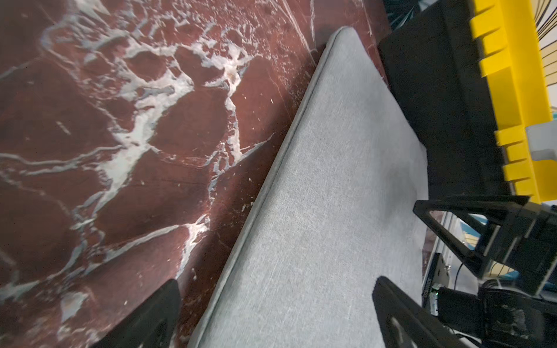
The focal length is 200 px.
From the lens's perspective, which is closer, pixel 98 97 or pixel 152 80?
pixel 98 97

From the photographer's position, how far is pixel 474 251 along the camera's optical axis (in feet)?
0.61

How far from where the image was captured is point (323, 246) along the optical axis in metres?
0.18

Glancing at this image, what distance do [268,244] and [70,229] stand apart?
0.12 metres

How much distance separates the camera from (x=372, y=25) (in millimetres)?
390

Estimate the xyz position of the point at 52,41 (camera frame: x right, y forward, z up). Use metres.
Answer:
(-0.135, 0.116, 0.074)

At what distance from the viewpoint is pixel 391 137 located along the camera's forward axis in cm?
28.8

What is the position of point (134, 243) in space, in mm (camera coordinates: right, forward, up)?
(-95, 129, -43)

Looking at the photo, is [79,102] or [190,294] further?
[190,294]

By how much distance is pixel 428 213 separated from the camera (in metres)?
0.22

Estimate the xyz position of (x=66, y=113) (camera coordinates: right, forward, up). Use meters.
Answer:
(-0.127, 0.116, 0.034)

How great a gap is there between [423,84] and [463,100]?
6.5 cm

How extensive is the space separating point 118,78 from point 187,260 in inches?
5.08

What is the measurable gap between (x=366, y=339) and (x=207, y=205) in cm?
19.8

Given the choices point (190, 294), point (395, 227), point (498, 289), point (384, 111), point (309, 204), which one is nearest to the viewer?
point (190, 294)

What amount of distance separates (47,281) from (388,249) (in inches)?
11.63

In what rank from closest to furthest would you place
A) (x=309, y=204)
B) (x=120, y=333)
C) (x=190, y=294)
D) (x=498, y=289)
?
(x=120, y=333) → (x=190, y=294) → (x=309, y=204) → (x=498, y=289)

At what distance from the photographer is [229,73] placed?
0.609 ft

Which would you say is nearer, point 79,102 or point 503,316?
point 79,102

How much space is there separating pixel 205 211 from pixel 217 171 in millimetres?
32

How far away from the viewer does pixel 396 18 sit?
18.56 inches

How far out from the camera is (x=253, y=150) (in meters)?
0.19

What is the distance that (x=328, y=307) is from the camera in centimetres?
17.4
